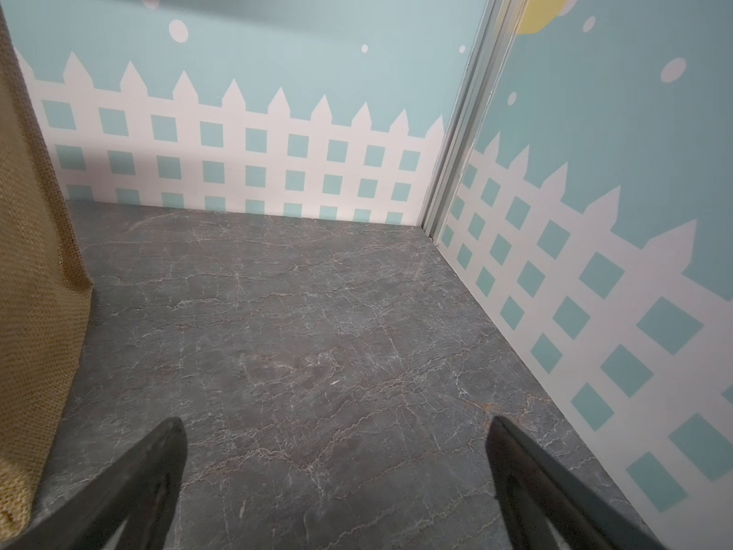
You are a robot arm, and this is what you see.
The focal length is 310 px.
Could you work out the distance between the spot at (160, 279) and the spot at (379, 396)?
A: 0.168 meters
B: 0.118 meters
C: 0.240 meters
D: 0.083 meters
C
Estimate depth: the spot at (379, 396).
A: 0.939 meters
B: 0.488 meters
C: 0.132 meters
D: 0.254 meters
D
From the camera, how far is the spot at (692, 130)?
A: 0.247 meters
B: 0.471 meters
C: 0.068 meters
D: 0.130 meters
A
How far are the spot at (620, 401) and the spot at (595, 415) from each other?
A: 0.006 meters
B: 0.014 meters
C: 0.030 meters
C
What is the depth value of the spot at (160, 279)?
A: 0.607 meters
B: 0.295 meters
B
